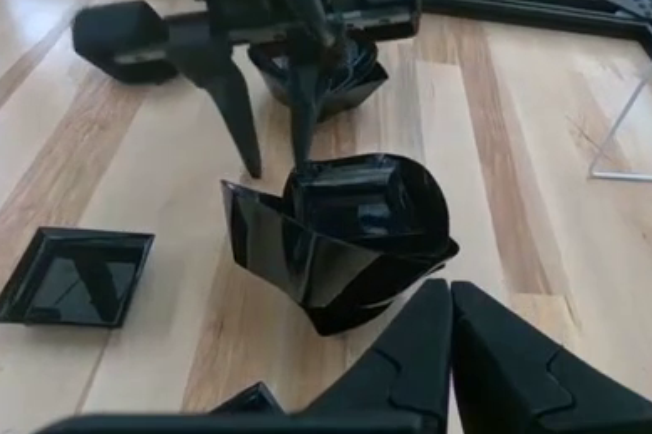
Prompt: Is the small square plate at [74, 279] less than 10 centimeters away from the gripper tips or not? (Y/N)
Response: N

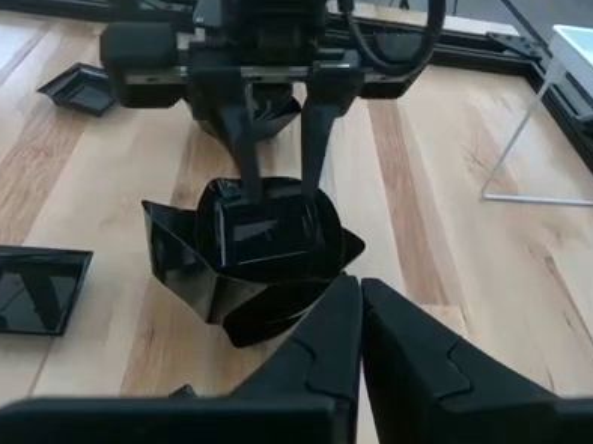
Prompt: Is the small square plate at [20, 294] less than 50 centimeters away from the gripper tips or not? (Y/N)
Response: Y

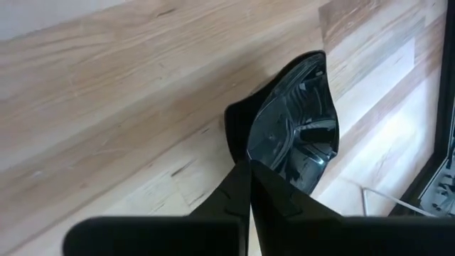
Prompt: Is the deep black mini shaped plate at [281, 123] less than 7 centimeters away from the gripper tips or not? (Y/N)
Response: Y

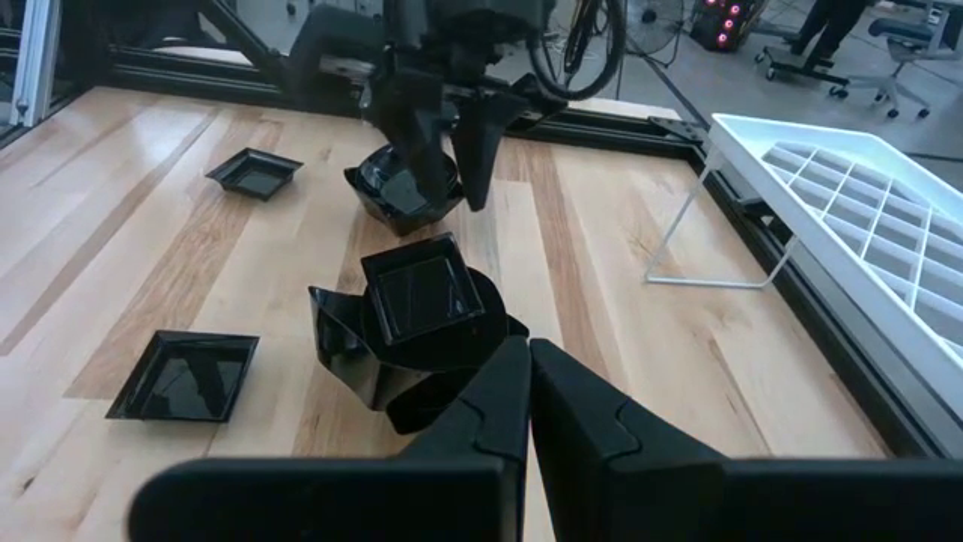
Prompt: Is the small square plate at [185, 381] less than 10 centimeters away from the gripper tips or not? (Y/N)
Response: N

